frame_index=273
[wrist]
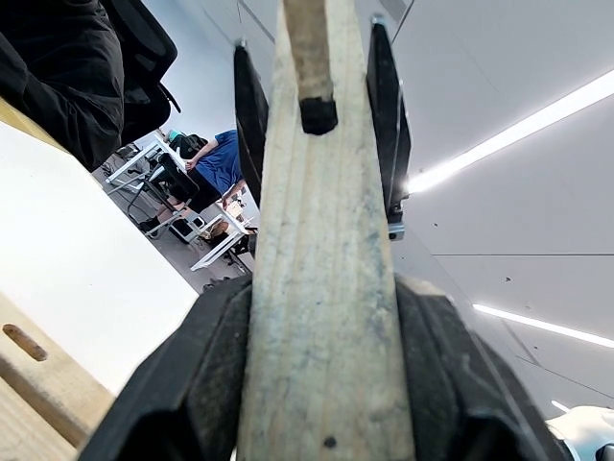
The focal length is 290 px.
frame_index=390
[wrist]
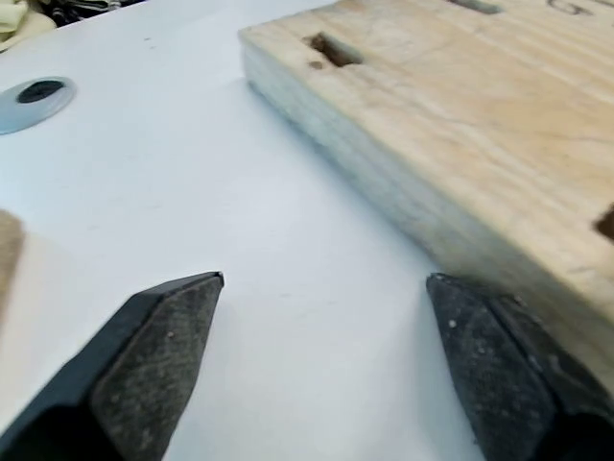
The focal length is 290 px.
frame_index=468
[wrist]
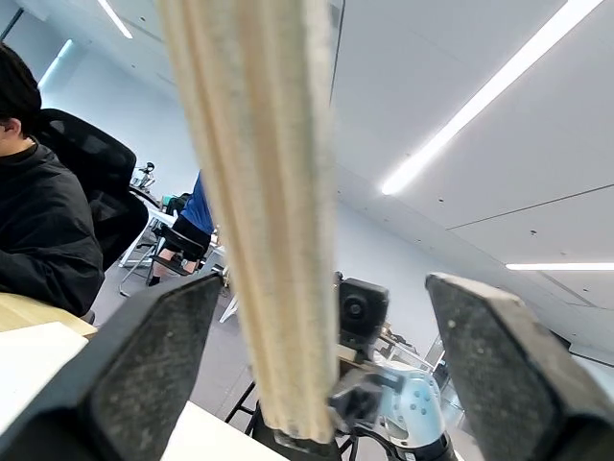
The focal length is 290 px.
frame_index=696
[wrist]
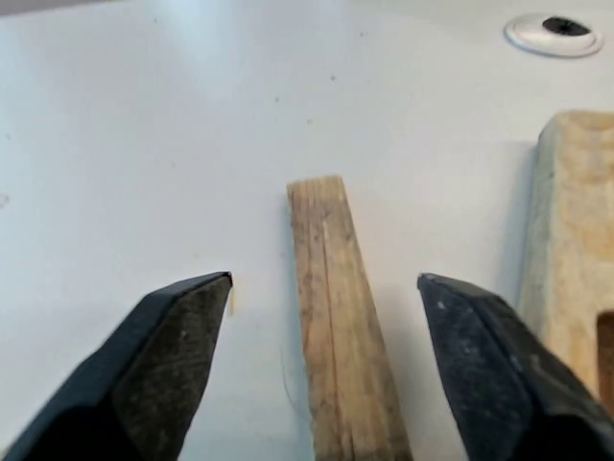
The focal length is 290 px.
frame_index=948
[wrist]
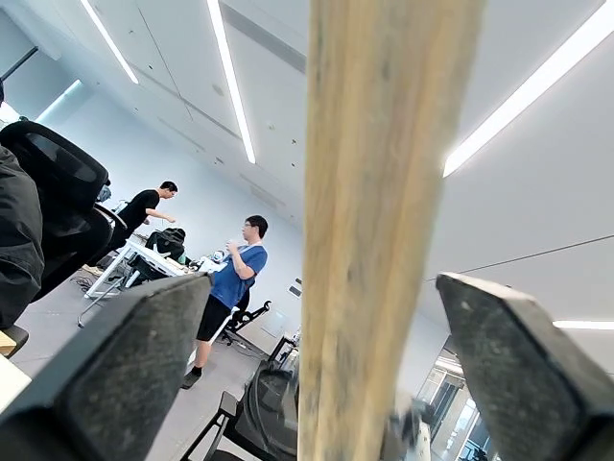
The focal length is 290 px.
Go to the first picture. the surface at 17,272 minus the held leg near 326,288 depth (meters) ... 0.17
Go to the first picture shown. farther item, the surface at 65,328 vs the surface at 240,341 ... surface at 65,328
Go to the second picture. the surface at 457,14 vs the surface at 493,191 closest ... surface at 493,191
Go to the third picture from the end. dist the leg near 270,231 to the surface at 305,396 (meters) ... 0.08
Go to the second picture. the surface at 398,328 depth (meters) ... 0.09
